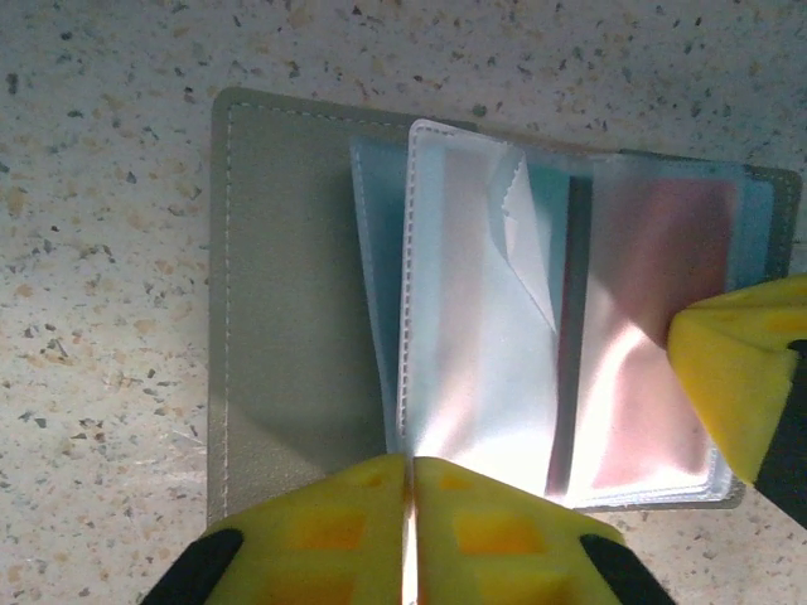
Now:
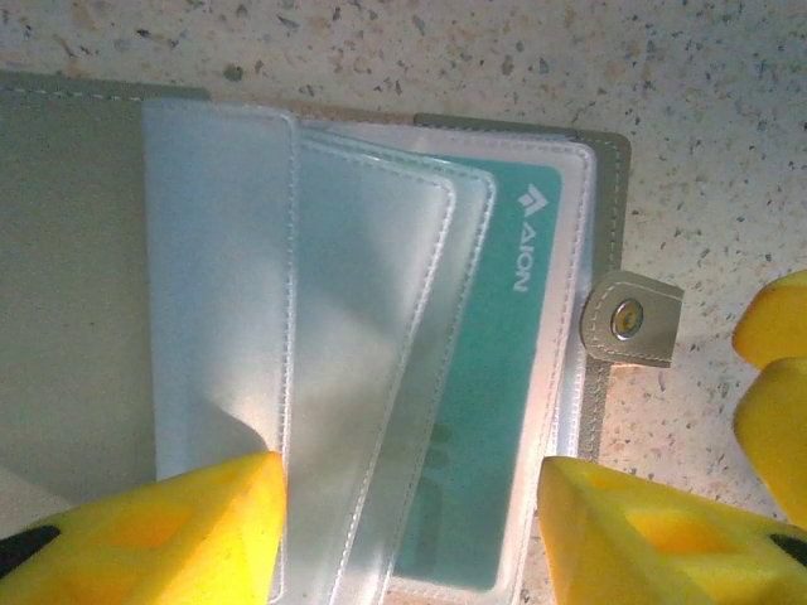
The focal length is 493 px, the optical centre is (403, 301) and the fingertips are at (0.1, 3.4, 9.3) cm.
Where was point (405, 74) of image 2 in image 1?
[611, 115]
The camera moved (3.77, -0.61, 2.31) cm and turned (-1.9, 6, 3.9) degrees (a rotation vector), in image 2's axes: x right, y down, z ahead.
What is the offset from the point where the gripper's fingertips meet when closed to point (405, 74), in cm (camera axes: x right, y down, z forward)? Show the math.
In image 1: (611, 115)
Lens distortion: small
With the camera's turn undone = (611, 115) rotated by (1.9, -6, -3.9) degrees = (542, 91)
Parallax in x = 542 - 405 = 137 px
Pixels from centre = 542 - 403 = 139 px
Depth = (focal length · move right - pixels from centre · move ahead) / parallax = (493 · 3.77 - 139 · 2.31) / 137 = (1858.61 - 321.09) / 137 = 1537.52 / 137 = 11.2 cm
Right of the camera = (x - centre x) · depth / focal length = (405 - 403) · 11.2 / 493 = 0.0 cm
Down from the camera = (y - centre y) · depth / focal length = (74 - 301) · 11.2 / 493 = -5.2 cm
Offset = (right, down, depth) - fingertips = (0.0, -5.2, 11.2) - (0.1, 3.4, 9.3) = (-0.1, -8.6, 1.9) cm
Would closing now pinch that exact spot? no
